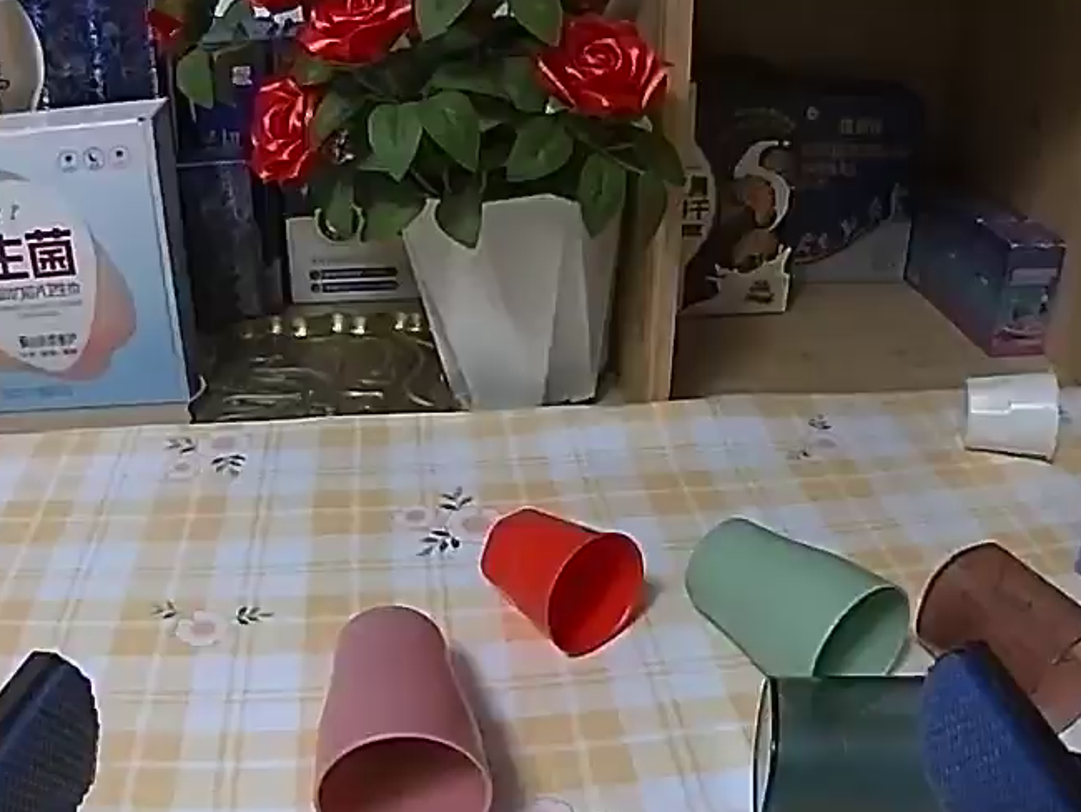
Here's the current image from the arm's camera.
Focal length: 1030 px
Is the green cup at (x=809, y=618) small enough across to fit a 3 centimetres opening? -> No.
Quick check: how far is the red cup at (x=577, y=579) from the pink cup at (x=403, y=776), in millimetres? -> distance from the red cup at (x=577, y=579) to the pink cup at (x=403, y=776) is roughly 158 millimetres
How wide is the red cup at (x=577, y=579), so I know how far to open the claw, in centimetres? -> Edge to edge, the red cup at (x=577, y=579) spans 8.7 centimetres.
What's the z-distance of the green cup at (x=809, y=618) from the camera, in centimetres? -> The camera is separated from the green cup at (x=809, y=618) by 45.1 centimetres.
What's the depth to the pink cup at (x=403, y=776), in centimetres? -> In this image, the depth of the pink cup at (x=403, y=776) is roughly 42.5 centimetres.
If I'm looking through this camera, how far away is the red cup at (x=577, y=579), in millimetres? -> The distance from the camera to the red cup at (x=577, y=579) is 541 millimetres.
